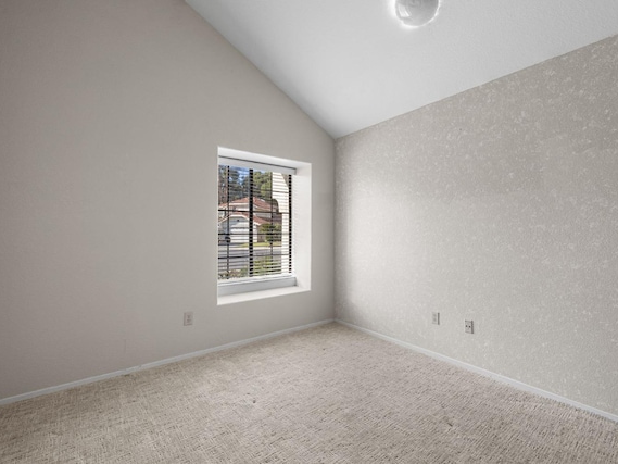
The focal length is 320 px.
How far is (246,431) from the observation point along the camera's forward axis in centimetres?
181

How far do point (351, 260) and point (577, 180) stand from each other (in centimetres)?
218

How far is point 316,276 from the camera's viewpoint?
375cm

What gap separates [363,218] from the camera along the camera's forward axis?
3.50 metres

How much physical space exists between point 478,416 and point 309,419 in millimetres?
1030

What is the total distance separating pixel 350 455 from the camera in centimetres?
161

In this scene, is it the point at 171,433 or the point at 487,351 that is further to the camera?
the point at 487,351

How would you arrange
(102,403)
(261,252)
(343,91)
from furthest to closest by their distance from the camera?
(261,252)
(343,91)
(102,403)

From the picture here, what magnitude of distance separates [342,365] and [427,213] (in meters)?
1.51

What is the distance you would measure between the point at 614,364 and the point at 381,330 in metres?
1.81

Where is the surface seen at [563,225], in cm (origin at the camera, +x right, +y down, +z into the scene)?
(165, -4, 204)

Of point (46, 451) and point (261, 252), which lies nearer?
point (46, 451)

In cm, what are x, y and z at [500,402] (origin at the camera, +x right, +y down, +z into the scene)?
(126, 112, 208)

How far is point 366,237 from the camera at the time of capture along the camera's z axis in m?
3.46

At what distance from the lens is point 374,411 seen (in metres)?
2.00

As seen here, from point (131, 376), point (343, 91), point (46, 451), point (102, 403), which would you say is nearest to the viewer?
point (46, 451)

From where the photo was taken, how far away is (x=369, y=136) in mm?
3404

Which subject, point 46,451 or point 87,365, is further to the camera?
point 87,365

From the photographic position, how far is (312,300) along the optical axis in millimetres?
3694

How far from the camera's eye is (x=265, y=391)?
225 centimetres

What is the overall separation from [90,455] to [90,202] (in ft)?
5.26

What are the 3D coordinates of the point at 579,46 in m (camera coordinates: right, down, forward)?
(1.68, -1.15, 1.95)

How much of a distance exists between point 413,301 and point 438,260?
48 cm
